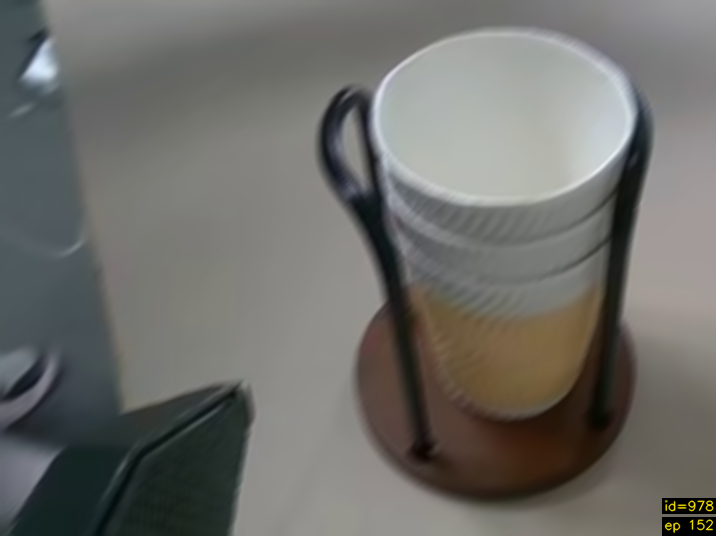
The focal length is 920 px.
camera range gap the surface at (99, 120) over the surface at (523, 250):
23 centimeters
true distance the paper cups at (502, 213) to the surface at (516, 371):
8 centimeters
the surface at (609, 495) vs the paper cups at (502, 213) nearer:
the paper cups at (502, 213)
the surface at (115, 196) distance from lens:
44 centimeters
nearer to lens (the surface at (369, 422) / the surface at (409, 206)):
the surface at (409, 206)
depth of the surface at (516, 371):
30 centimeters
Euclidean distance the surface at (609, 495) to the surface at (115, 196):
26 centimeters
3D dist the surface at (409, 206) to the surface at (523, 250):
3 centimeters
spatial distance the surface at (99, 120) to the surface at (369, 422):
23 centimeters
